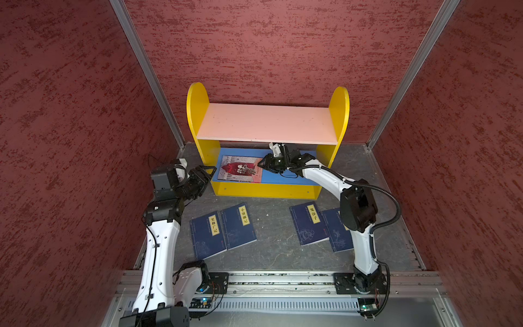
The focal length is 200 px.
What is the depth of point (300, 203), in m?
0.979
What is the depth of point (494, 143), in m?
0.588
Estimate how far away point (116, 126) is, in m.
0.733
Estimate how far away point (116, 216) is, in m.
0.735
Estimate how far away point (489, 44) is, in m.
0.607
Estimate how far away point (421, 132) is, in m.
0.869
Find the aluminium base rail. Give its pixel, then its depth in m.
(416, 285), 0.769 m
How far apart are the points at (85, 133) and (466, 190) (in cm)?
125.1
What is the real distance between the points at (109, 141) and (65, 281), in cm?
43.1
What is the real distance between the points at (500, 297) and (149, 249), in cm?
97.2
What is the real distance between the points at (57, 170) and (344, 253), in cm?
100.6
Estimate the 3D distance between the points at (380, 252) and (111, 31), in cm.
135.7
